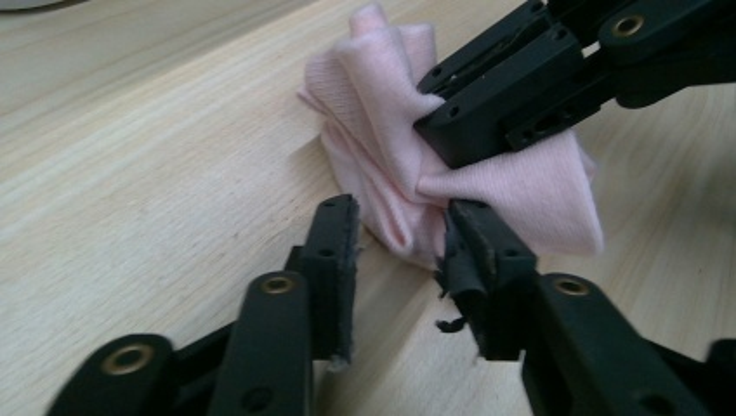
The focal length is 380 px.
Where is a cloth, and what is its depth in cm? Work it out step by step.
Location: (382, 104)
Edge pixels: (308, 64), (567, 252)
Size in the image = sqrt((567 - 308)^2 + (252 - 64)^2) = 320 px
Physical size: about 8.1 cm
Distance = focal length * physical size / size in the image = 380 * 8.1 / 320 = 9.6 cm
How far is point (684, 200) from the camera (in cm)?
16.6
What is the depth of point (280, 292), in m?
0.067
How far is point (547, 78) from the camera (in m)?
0.080
